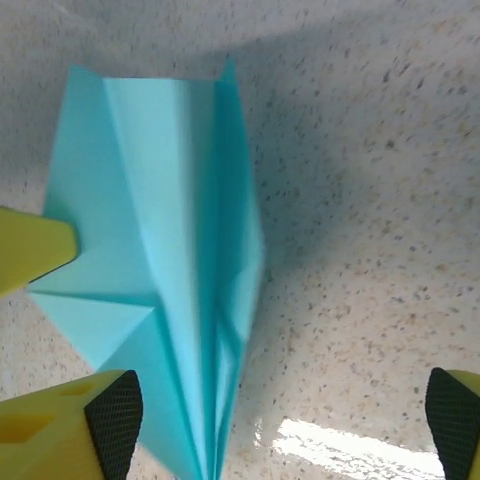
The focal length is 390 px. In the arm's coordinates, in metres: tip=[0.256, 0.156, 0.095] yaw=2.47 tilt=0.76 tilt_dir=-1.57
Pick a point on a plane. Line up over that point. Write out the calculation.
Plane: at (157, 200)
Spot straight below the gripper: (389, 341)
Gap right in the image ≈ -0.077 m
Gap up in the image ≈ 0.060 m
Image right, in the arm's axes = (cos(yaw), sin(yaw)) = (cos(2.47), sin(2.47)) = (-0.783, 0.622)
Image up, in the arm's axes = (-sin(yaw), cos(yaw)) = (-0.622, -0.783)
Move = gap right × image right + gap up × image up = -0.077 × (-0.783, 0.622) + 0.060 × (-0.622, -0.783) = (0.023, -0.095) m
New position = tip + move = (0.256, 0.156) + (0.023, -0.095) = (0.279, 0.061) m
Distance to move = √(0.023² + (-0.095)²) = 0.098 m
Lined up already (within 0.02 m)? 0.098 ≥ 0.02, so no
